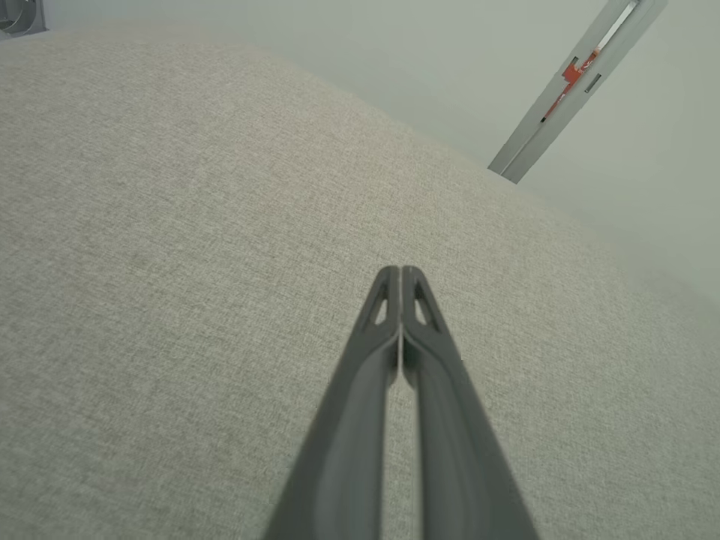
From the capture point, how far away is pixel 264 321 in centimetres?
18.2

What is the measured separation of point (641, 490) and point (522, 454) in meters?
0.09

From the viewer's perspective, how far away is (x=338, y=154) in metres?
0.30

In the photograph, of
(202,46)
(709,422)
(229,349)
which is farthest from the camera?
(202,46)

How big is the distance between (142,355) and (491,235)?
0.861 feet

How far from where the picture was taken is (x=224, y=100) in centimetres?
29.1

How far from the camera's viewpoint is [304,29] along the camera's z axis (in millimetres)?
650

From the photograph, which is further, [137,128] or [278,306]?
[137,128]

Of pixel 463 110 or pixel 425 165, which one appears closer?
pixel 425 165

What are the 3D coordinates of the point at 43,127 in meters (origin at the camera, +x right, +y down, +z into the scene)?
(-0.179, -0.081, 0.209)

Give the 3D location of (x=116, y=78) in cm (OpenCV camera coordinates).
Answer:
(-17.5, -13.8, 26.5)

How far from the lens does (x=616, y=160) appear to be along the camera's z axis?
66.0 cm

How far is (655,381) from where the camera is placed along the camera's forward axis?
266 mm

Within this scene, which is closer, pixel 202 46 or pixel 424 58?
pixel 202 46

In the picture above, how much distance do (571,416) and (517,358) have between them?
4.6 cm

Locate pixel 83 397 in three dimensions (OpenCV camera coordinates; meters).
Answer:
(-0.103, 0.048, 0.142)

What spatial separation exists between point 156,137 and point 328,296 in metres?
0.15

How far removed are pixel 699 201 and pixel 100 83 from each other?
96.4cm

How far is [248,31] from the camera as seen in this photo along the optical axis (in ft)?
2.21

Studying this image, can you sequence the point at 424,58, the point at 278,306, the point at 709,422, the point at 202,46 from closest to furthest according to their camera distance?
the point at 278,306 < the point at 709,422 < the point at 202,46 < the point at 424,58

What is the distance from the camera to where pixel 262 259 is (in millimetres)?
203

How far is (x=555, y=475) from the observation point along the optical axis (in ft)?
0.62

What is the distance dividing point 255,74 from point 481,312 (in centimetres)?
30.0
